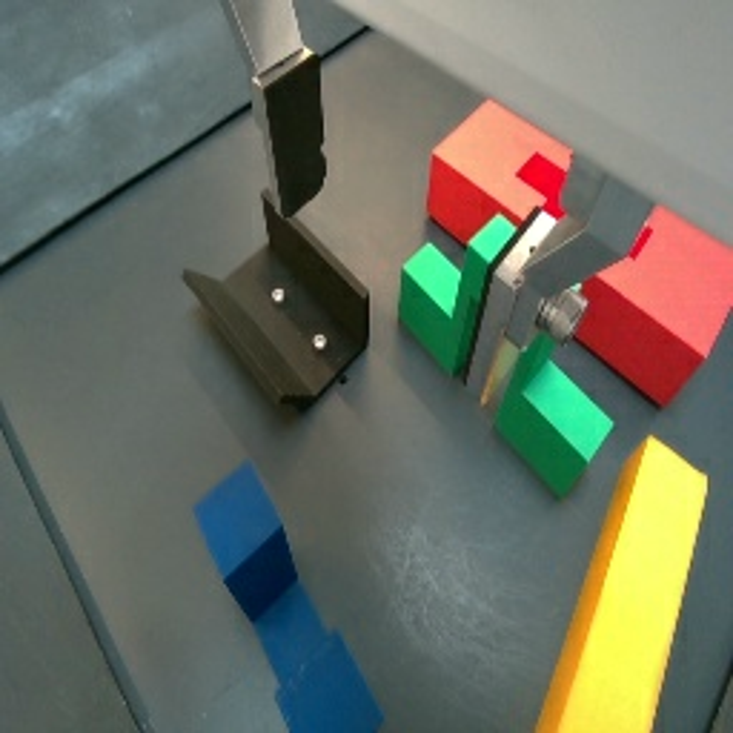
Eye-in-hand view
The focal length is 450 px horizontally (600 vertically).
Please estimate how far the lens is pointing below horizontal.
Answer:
56°
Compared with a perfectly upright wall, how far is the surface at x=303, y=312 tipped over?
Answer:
89°
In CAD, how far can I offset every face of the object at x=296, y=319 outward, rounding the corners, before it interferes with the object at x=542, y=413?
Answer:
103 mm
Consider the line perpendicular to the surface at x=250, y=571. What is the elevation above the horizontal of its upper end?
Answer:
1°
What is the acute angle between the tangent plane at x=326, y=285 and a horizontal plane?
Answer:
88°
